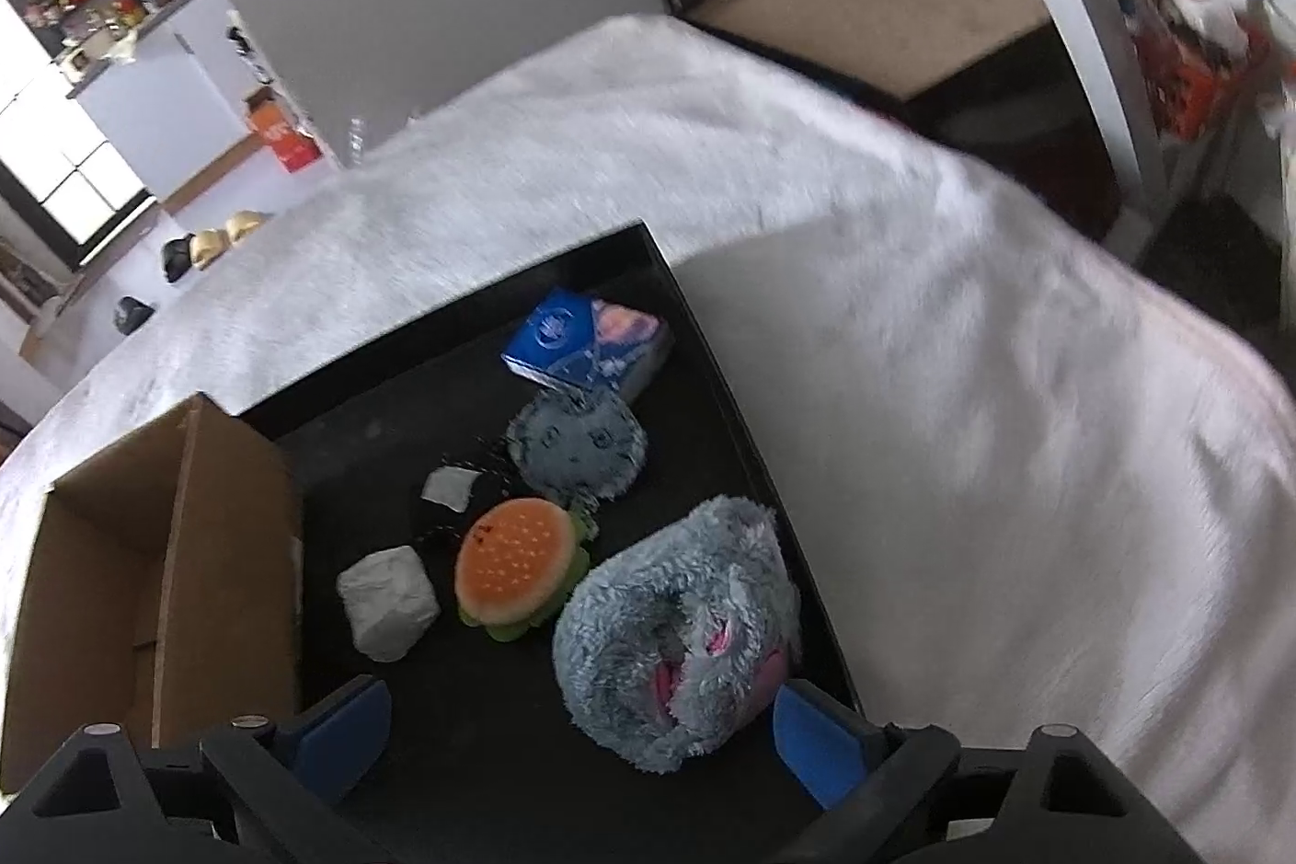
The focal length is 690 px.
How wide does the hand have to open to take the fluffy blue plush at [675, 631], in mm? 79 millimeters.
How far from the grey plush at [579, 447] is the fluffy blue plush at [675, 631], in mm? 107 millimeters.
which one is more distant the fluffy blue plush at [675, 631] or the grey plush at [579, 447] The grey plush.
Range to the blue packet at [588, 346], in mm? 304 millimeters.
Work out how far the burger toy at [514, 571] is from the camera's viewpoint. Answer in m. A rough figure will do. 0.26 meters.
